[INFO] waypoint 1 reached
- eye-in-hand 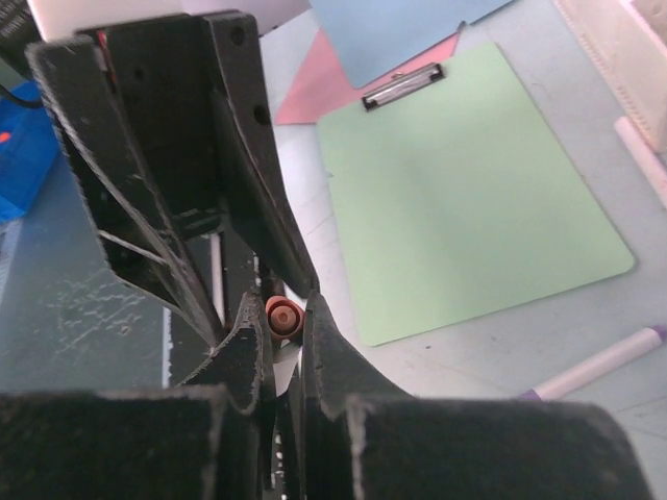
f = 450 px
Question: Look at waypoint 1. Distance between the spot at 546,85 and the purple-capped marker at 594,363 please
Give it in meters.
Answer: around 0.277 meters

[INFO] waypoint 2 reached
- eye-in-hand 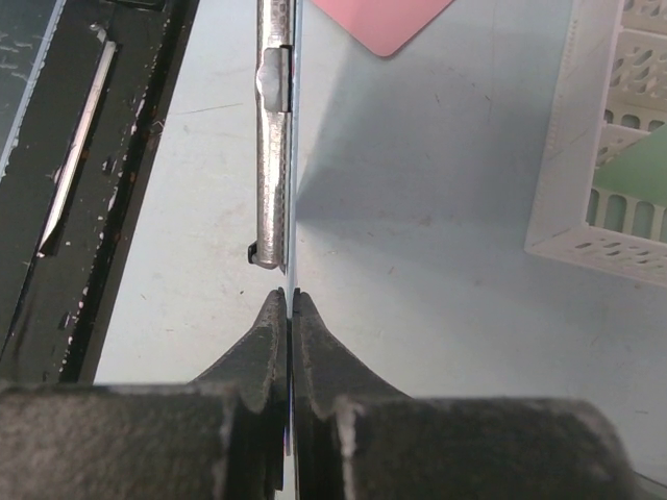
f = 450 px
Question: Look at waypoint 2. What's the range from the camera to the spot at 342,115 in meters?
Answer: around 0.439 meters

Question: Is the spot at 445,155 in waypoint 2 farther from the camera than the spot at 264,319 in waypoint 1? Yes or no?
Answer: yes

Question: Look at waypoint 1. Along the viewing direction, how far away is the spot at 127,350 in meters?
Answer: around 0.504 meters

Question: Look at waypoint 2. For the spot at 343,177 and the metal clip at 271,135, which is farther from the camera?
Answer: the spot at 343,177

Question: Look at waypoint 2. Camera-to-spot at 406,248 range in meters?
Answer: around 0.415 meters

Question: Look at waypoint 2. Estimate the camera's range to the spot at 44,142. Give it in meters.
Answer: around 0.423 meters

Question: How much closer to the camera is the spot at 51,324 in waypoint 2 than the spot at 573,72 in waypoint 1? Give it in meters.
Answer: 0.065 meters

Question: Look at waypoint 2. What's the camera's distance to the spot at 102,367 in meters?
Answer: around 0.388 meters

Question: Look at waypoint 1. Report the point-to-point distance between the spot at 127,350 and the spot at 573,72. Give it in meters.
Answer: around 0.558 meters

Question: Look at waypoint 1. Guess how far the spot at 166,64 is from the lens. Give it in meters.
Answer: around 0.175 meters

